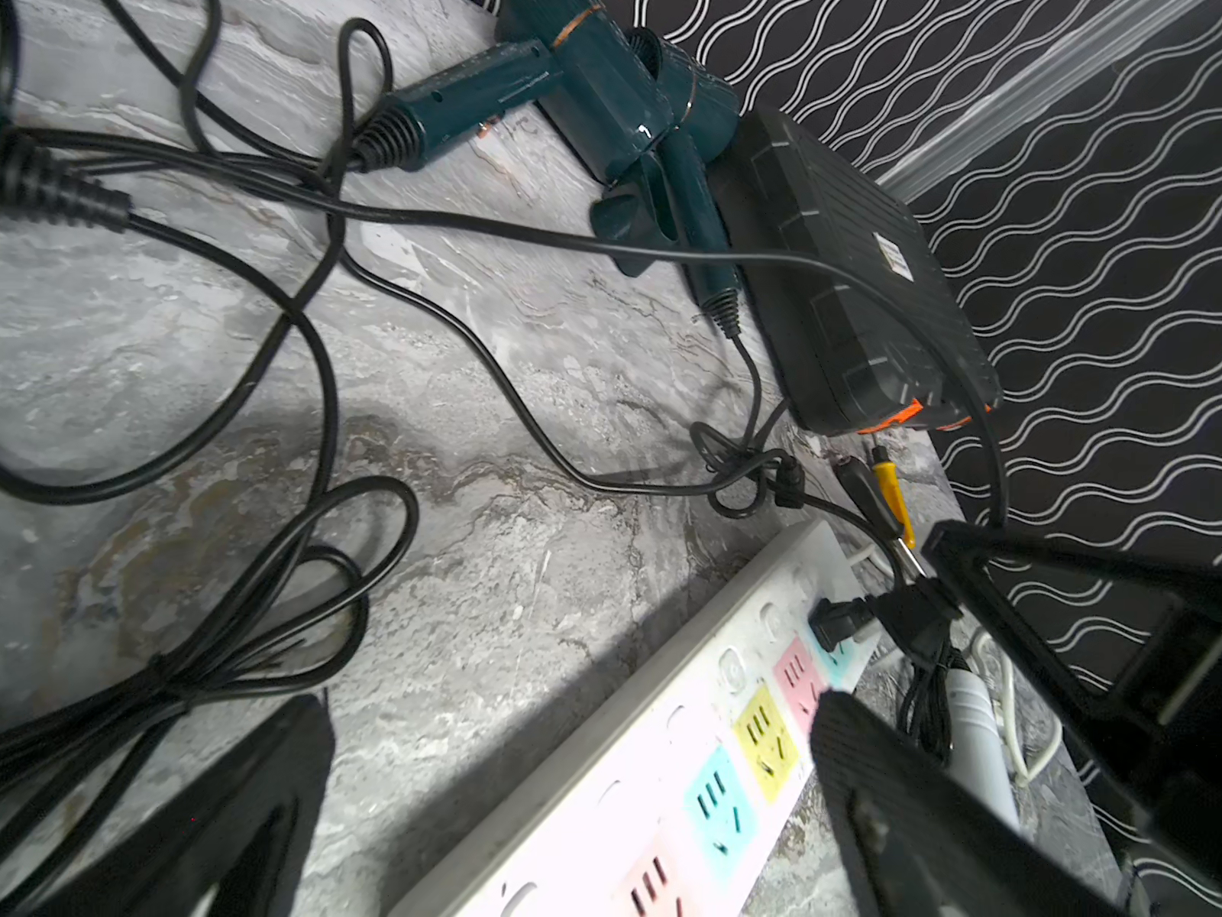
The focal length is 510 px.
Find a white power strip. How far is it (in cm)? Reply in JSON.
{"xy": [639, 826], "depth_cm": 17.6}
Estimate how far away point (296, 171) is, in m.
0.200
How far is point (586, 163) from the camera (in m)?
0.358
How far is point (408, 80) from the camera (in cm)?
29.0
